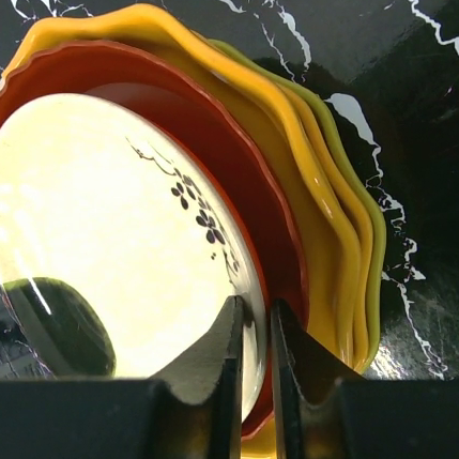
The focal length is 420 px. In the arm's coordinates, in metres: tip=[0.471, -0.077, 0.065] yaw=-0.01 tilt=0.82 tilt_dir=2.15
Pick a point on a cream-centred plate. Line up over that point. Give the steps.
Cream-centred plate: pixel (98, 236)
Where the gripper would land: (319, 272)
Error right in the image ≈ -0.087 m
Error up in the image ≈ 0.017 m
Image right, in the arm's axes = (cos(yaw), sin(yaw)) = (cos(-0.01), sin(-0.01)) = (1.000, -0.010)
Image up, in the arm's axes = (-sin(yaw), cos(yaw)) = (0.010, 1.000)
Move = error right × image right + error up × image up = -0.087 × (1.000, -0.010) + 0.017 × (0.010, 1.000) = (-0.087, 0.018) m
Goal = tip + move = (0.471, -0.077) + (-0.087, 0.018) = (0.384, -0.059) m
Length of the move = √((-0.087)² + 0.018²) = 0.089 m
Lined up before the move (within 0.02 m)? 0.089 ≥ 0.02, so no
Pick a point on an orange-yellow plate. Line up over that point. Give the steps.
Orange-yellow plate: pixel (312, 204)
Where the gripper would land: (319, 272)
Error right in the image ≈ 0.020 m
Error up in the image ≈ 0.036 m
Image right, in the arm's axes = (cos(yaw), sin(yaw)) = (cos(-0.01), sin(-0.01)) = (1.000, -0.010)
Image up, in the arm's axes = (-sin(yaw), cos(yaw)) = (0.010, 1.000)
Move = error right × image right + error up × image up = 0.020 × (1.000, -0.010) + 0.036 × (0.010, 1.000) = (0.020, 0.036) m
Goal = tip + move = (0.471, -0.077) + (0.020, 0.036) = (0.491, -0.041) m
Length of the move = √(0.020² + 0.036²) = 0.041 m
Lined up before the move (within 0.02 m)? 0.041 ≥ 0.02, so no
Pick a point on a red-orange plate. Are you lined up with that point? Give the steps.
Red-orange plate: pixel (238, 140)
Where the gripper would land: (319, 272)
Error right in the image ≈ -0.003 m
Error up in the image ≈ 0.057 m
Image right, in the arm's axes = (cos(yaw), sin(yaw)) = (cos(-0.01), sin(-0.01)) = (1.000, -0.010)
Image up, in the arm's axes = (-sin(yaw), cos(yaw)) = (0.010, 1.000)
Move = error right × image right + error up × image up = -0.003 × (1.000, -0.010) + 0.057 × (0.010, 1.000) = (-0.002, 0.057) m
Goal = tip + move = (0.471, -0.077) + (-0.002, 0.057) = (0.469, -0.020) m
Length of the move = √((-0.002)² + 0.057²) = 0.057 m
Lined up (within 0.02 m)? 0.057 ≥ 0.02, so no
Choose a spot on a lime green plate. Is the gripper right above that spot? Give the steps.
Lime green plate: pixel (379, 247)
Where the gripper would land: (319, 272)
Error right in the image ≈ 0.035 m
Error up in the image ≈ 0.020 m
Image right, in the arm's axes = (cos(yaw), sin(yaw)) = (cos(-0.01), sin(-0.01)) = (1.000, -0.010)
Image up, in the arm's axes = (-sin(yaw), cos(yaw)) = (0.010, 1.000)
Move = error right × image right + error up × image up = 0.035 × (1.000, -0.010) + 0.020 × (0.010, 1.000) = (0.035, 0.020) m
Goal = tip + move = (0.471, -0.077) + (0.035, 0.020) = (0.506, -0.057) m
Length of the move = √(0.035² + 0.020²) = 0.040 m
Lined up (within 0.02 m)? 0.040 ≥ 0.02, so no
